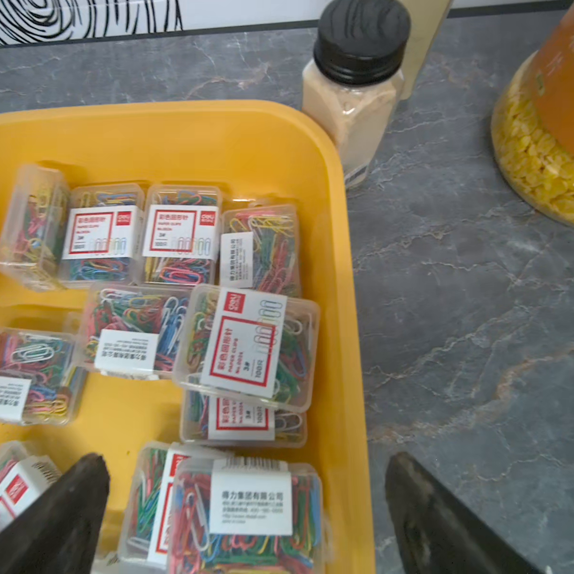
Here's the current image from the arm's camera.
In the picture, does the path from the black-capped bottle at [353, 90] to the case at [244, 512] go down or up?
Down
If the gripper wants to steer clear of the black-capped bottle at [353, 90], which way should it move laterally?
Left
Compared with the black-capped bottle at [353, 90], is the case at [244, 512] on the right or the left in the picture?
Left
